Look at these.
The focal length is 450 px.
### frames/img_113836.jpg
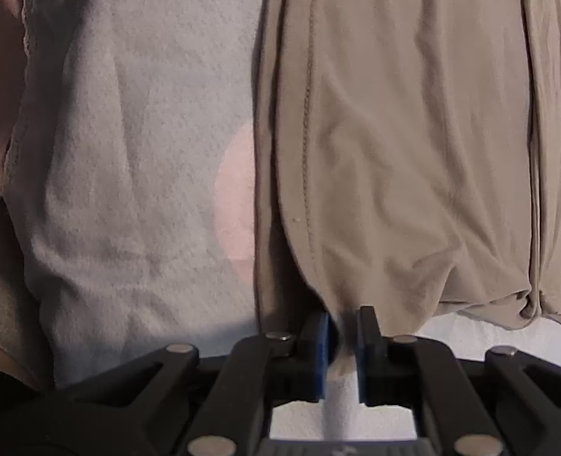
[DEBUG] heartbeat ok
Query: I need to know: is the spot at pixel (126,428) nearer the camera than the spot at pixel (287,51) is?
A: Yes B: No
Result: A
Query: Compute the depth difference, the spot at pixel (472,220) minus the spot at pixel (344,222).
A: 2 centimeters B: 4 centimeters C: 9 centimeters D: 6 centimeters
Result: D
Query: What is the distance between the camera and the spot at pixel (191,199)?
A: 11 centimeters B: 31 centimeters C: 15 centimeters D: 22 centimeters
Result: C
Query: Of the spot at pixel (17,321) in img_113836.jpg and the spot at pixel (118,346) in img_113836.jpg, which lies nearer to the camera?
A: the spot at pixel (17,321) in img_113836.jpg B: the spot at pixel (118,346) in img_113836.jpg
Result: B
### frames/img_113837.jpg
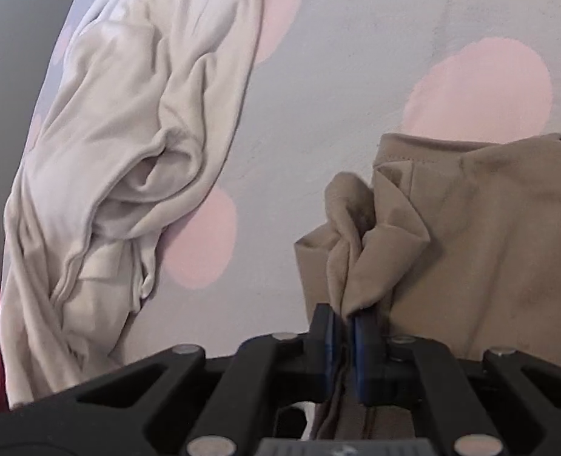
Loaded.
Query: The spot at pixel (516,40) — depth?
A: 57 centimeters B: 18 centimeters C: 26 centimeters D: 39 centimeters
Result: B
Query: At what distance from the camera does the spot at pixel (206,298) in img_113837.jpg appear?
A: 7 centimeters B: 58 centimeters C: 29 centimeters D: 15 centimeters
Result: C
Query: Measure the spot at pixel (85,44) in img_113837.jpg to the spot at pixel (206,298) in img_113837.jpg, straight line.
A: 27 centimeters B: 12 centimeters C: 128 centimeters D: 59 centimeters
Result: A
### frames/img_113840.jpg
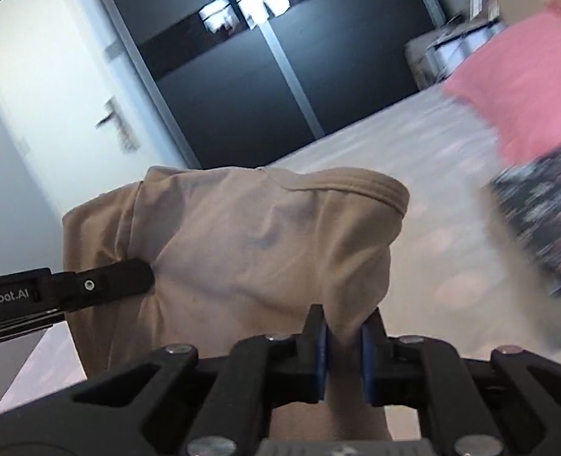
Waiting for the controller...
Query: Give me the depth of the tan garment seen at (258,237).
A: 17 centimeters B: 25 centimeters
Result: A
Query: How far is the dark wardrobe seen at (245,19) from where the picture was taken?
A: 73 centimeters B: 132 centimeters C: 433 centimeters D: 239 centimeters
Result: D
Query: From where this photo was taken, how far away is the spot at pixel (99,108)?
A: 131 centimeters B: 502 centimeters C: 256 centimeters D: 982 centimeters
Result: C
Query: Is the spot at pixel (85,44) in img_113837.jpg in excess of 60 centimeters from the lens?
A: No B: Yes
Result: A
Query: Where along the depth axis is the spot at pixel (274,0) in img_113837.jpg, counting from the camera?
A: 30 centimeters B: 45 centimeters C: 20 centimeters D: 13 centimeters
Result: A
